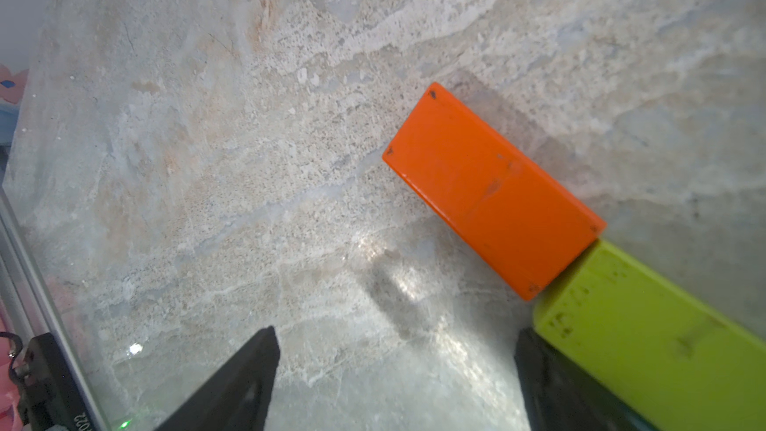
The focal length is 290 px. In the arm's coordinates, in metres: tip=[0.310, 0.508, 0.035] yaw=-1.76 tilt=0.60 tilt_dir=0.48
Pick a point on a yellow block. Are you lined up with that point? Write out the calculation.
Yellow block: at (711, 384)
Spot straight below the gripper: (422, 320)
Error right in the picture ≈ 0.076 m
Error up in the picture ≈ 0.006 m, ignoring height (the point only appears below the landing spot because of the viewpoint)
Picture right, in the arm's axes = (cos(yaw), sin(yaw)) = (cos(-1.76), sin(-1.76)) = (-0.188, -0.982)
Picture up, in the arm's axes = (-sin(yaw), cos(yaw)) = (0.982, -0.188)
Move = error right · picture right + error up · picture up = 0.076 · (-0.188, -0.982) + 0.006 · (0.982, -0.188) = (-0.008, -0.076) m
Goal = tip + move = (0.310, 0.508) + (-0.008, -0.076) = (0.302, 0.432) m
Length of the move = √((-0.008)² + (-0.076)²) = 0.076 m
Lined up (within 0.02 m)? 0.076 ≥ 0.02, so no
